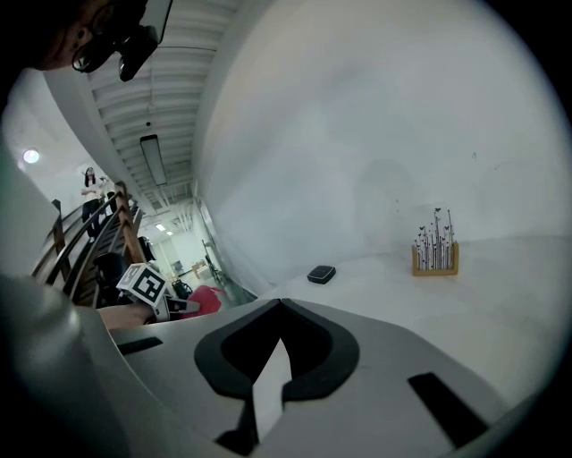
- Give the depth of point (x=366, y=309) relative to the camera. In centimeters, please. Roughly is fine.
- Roughly 21 centimeters from the viewpoint.
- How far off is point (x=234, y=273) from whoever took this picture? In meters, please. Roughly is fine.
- It's 2.16 meters away.
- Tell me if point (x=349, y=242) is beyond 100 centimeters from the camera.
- No.
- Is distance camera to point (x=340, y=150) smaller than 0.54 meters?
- Yes.
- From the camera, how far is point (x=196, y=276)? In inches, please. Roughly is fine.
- The depth is 120 inches.
